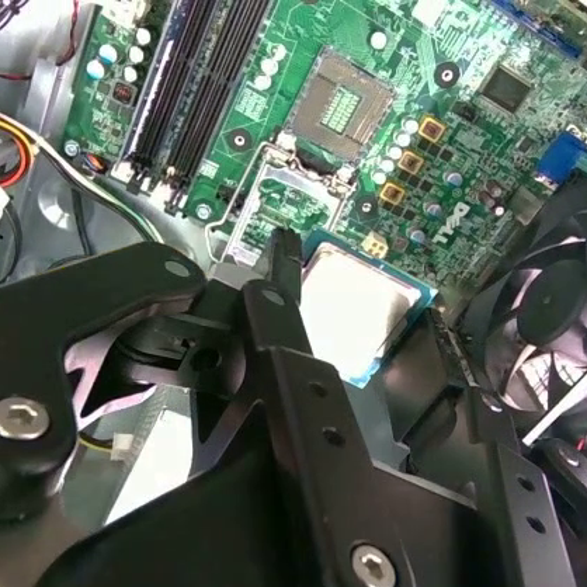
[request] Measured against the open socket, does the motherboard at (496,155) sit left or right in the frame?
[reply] Right
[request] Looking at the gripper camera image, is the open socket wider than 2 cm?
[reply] Yes
